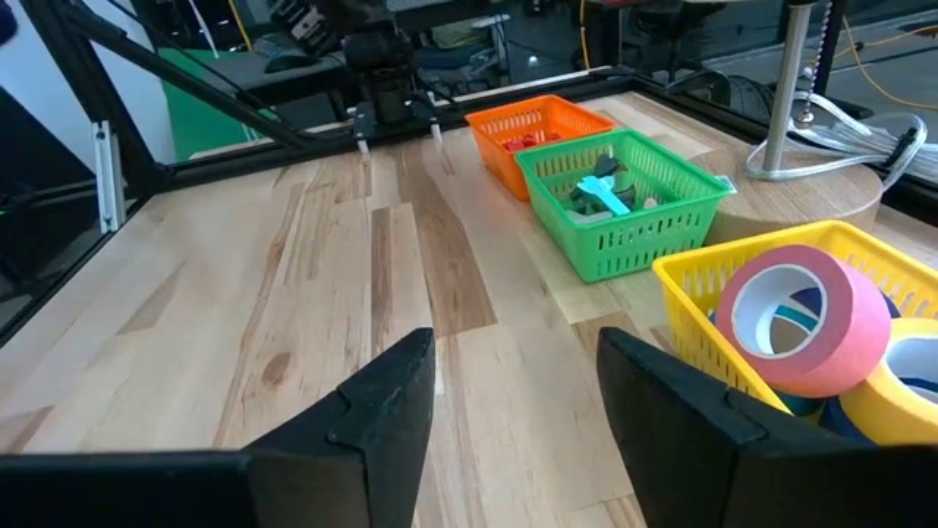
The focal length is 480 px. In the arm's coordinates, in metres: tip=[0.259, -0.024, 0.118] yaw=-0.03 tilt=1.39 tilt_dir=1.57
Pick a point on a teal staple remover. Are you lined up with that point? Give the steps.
Teal staple remover: at (598, 194)
Where the gripper would land if it went straight down: below the image
Error right in the image ≈ 0.068 m
Error up in the image ≈ 0.266 m
Image right, in the arm's axes = (cos(yaw), sin(yaw)) = (cos(-0.03), sin(-0.03)) = (1.000, -0.030)
Image up, in the arm's axes = (-sin(yaw), cos(yaw)) = (0.030, 1.000)
Move = error right × image right + error up × image up = 0.068 × (1.000, -0.030) + 0.266 × (0.030, 1.000) = (0.076, 0.264) m
New position = tip + move = (0.259, -0.024) + (0.076, 0.264) = (0.335, 0.240) m
Length of the move = √(0.076² + 0.264²) = 0.275 m
Lined up (within 0.02 m)? 0.275 ≥ 0.02, so no
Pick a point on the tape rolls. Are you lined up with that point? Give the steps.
Tape rolls: at (799, 317)
Where the gripper would land if it went straight down: below the image
Error right in the image ≈ 0.134 m
Error up in the image ≈ 0.104 m
Image right, in the arm's axes = (cos(yaw), sin(yaw)) = (cos(-0.03), sin(-0.03)) = (1.000, -0.030)
Image up, in the arm's axes = (-sin(yaw), cos(yaw)) = (0.030, 1.000)
Move = error right × image right + error up × image up = 0.134 × (1.000, -0.030) + 0.104 × (0.030, 1.000) = (0.137, 0.100) m
New position = tip + move = (0.259, -0.024) + (0.137, 0.100) = (0.396, 0.076) m
Length of the move = √(0.137² + 0.100²) = 0.170 m
Lined up (within 0.02 m)? 0.170 ≥ 0.02, so no
